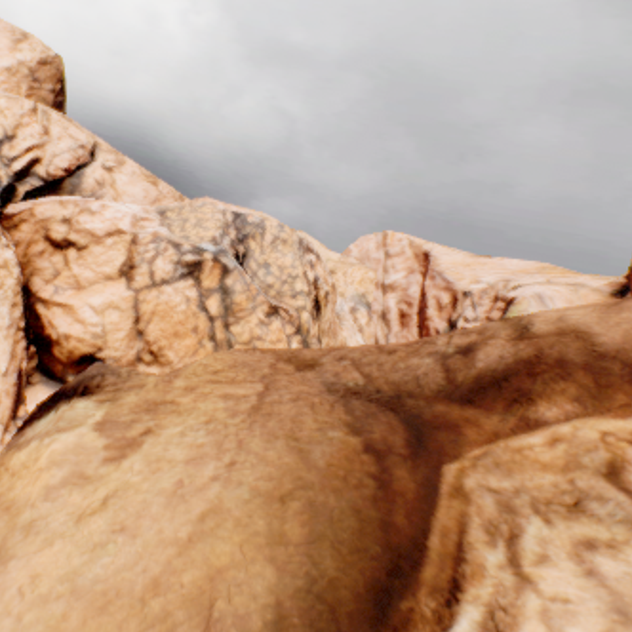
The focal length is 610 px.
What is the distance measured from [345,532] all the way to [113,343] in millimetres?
28466

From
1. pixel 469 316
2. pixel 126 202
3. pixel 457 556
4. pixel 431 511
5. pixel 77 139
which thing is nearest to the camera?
pixel 457 556

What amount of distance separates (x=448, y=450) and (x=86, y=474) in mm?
2582

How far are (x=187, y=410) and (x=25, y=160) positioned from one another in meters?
31.7

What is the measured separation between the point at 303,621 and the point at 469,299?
43.5m

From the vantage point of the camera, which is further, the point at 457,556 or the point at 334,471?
the point at 334,471

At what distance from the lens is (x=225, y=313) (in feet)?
111

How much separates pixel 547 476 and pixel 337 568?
220 centimetres

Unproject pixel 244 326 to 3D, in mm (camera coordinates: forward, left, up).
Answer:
(34232, 4157, -452)

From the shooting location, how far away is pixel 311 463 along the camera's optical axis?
402 centimetres

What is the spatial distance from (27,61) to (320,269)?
130 feet

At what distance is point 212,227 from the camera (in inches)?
1400

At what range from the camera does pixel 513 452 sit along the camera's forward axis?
5011mm

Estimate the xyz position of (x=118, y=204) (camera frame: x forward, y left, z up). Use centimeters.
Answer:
(3372, 1151, 651)

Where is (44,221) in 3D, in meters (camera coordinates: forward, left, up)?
(30.10, 14.29, 4.96)

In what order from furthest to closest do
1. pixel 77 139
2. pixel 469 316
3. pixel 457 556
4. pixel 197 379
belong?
pixel 469 316 > pixel 77 139 > pixel 197 379 > pixel 457 556

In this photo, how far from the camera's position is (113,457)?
12.5 ft

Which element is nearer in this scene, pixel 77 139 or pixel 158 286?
pixel 158 286

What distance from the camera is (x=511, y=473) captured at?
15.5 ft

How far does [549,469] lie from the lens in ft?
16.1

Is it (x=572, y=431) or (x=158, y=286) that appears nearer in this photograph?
(x=572, y=431)

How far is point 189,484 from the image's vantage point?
3610 millimetres

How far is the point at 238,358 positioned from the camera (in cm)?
599
